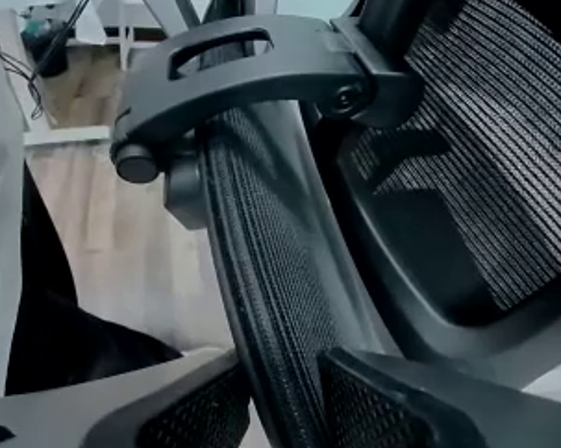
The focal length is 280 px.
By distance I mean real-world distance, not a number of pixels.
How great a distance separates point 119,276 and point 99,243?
0.145 metres

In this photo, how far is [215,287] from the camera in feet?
3.064

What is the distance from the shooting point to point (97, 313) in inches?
30.40

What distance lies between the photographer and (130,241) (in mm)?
908

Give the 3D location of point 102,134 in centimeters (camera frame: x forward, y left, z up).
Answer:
(104.9, 76.4, 37.6)

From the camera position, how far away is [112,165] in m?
1.020

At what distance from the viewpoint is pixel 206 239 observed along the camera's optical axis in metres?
0.998

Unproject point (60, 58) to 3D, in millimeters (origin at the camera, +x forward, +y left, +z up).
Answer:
(1153, 1216, 888)

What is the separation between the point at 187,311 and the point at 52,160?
2.762 feet

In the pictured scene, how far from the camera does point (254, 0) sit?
0.540 ft

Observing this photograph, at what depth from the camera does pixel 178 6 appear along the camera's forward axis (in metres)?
0.165

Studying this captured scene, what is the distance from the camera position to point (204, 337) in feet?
2.791

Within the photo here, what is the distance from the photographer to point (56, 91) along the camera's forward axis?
1.136 metres

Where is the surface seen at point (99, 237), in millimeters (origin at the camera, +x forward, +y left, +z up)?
(880, 631, -54)

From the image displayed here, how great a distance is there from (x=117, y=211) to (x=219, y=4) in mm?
959
